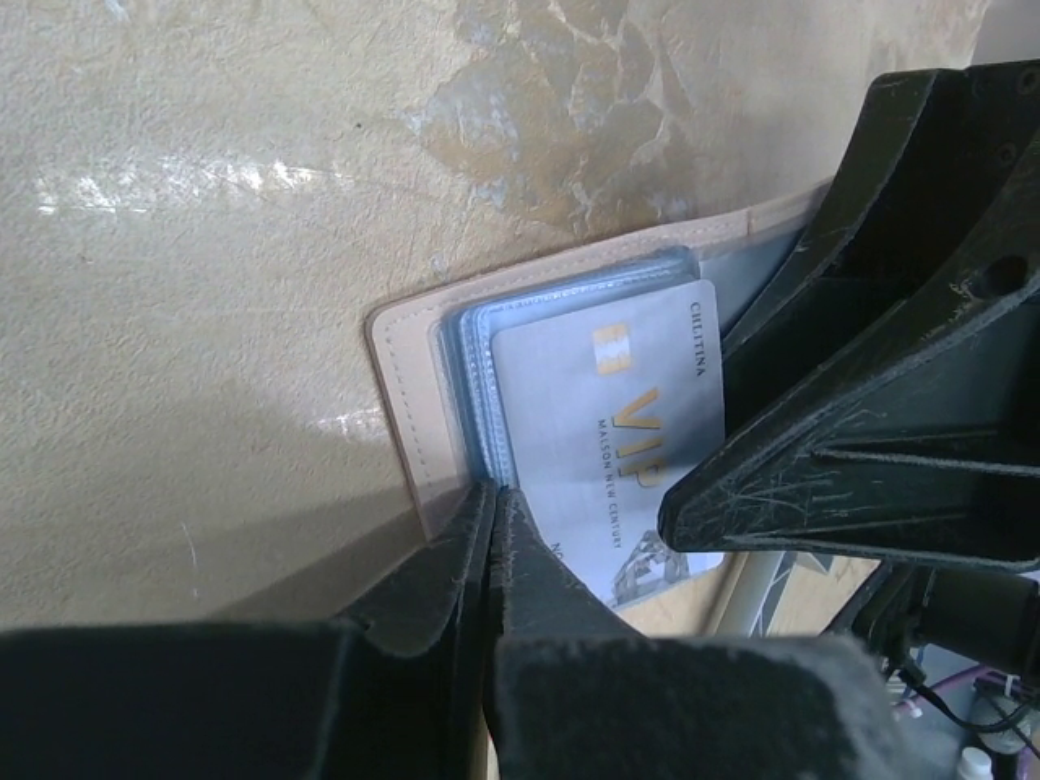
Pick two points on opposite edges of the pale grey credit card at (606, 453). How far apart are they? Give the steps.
Real size ≈ 5.3 cm
Edges: (518, 472), (723, 429)
Apparent size = √((723 - 518)² + (472 - 429)²) = 209 px
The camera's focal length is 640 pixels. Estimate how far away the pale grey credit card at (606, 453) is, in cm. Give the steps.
Distance = focal length × real size / apparent size = 640 × 5.3 / 209 = 16.2 cm
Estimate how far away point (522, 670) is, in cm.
3.1
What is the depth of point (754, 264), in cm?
16.4
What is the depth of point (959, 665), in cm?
44.9
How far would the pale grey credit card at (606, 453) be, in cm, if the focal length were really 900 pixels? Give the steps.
Distance = focal length × real size / apparent size = 900 × 5.3 / 209 = 22.8 cm
